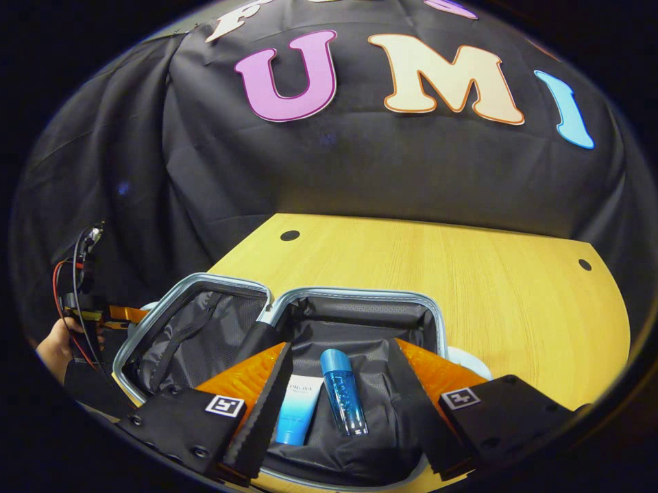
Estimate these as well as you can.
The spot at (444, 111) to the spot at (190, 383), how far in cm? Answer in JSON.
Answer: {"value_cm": 76.9}
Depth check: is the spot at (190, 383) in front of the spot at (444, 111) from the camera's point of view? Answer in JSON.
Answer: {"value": true}
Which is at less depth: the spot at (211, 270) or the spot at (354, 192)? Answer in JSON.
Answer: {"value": "spot at (211, 270)"}
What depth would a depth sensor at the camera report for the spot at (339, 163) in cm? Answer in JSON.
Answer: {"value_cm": 53.1}
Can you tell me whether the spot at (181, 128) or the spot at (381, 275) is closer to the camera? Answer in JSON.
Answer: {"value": "spot at (381, 275)"}
